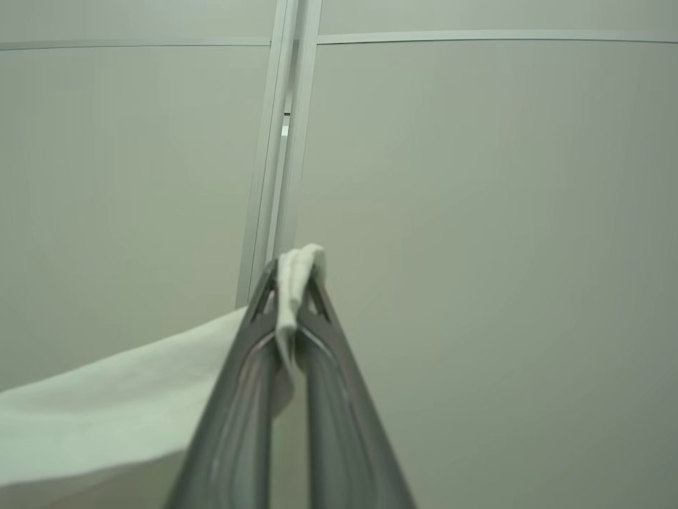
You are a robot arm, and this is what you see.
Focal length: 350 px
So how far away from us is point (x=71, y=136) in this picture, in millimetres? 621 millimetres
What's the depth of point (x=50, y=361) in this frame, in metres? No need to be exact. 0.53 metres
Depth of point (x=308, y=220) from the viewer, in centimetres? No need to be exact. 59 centimetres
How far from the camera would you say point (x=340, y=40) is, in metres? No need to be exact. 0.62 metres
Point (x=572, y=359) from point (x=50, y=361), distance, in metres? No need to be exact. 0.82 metres
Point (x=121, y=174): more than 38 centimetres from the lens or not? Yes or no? yes
